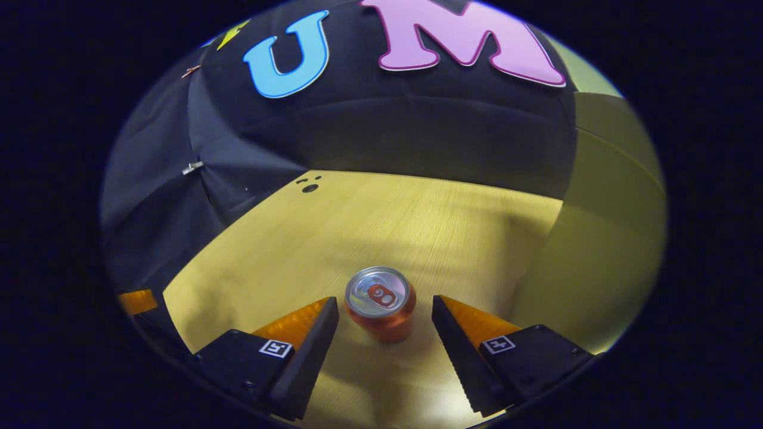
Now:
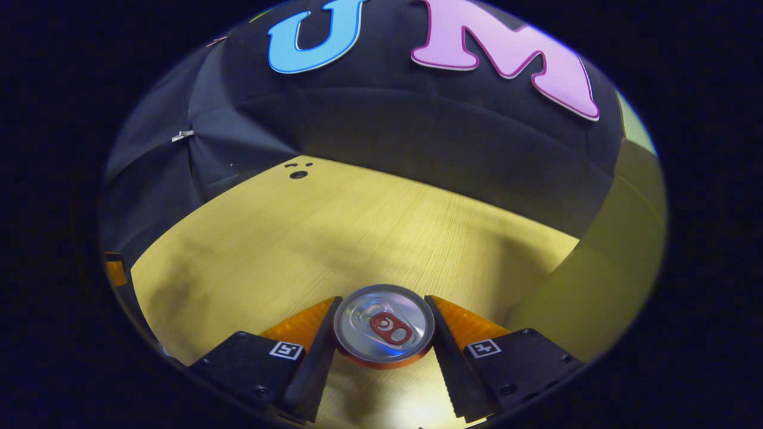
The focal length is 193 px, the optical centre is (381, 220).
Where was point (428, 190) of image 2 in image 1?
[429, 184]
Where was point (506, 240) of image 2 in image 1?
[509, 217]
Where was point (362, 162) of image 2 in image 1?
[365, 167]
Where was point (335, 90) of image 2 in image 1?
[324, 107]
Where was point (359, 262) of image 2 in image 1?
[371, 254]
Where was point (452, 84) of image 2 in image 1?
[422, 83]
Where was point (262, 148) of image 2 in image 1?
[272, 169]
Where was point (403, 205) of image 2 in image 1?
[407, 200]
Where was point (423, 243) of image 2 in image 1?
[428, 231]
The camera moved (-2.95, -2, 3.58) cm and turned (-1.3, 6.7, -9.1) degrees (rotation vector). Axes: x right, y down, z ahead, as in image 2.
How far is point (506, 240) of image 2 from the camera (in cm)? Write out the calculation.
Match in image 1: (509, 217)
Lens distortion: too large to triangulate
Depth: about 32.0 cm
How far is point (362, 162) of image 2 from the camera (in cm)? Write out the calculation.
Match in image 1: (365, 167)
Lens distortion: too large to triangulate
Depth: about 49.8 cm
